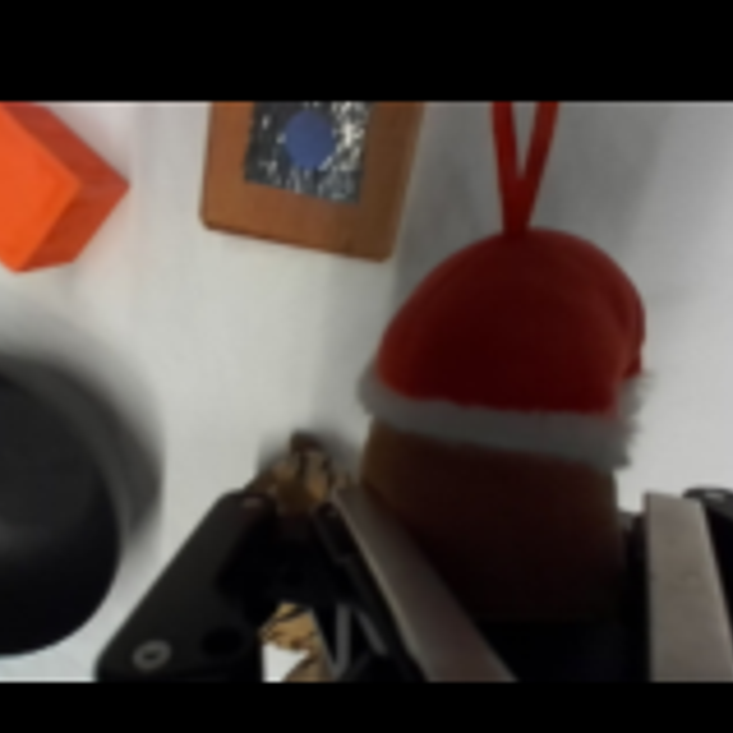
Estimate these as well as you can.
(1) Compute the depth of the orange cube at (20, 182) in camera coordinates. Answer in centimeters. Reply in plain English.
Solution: Relative to the camera, the orange cube at (20, 182) sits at a depth of 23.3 centimeters.
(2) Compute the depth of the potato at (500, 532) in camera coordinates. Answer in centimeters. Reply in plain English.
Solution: Relative to the camera, the potato at (500, 532) sits at a depth of 10.5 centimeters.
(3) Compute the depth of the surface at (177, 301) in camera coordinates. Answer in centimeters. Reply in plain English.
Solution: Relative to the camera, the surface at (177, 301) sits at a depth of 29.4 centimeters.
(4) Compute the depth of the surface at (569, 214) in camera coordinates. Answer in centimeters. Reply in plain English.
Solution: Relative to the camera, the surface at (569, 214) sits at a depth of 28.3 centimeters.
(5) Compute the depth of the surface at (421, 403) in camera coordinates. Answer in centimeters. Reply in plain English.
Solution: Relative to the camera, the surface at (421, 403) sits at a depth of 11.7 centimeters.
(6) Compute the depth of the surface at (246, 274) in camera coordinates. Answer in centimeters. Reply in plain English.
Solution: Relative to the camera, the surface at (246, 274) sits at a depth of 29.1 centimeters.
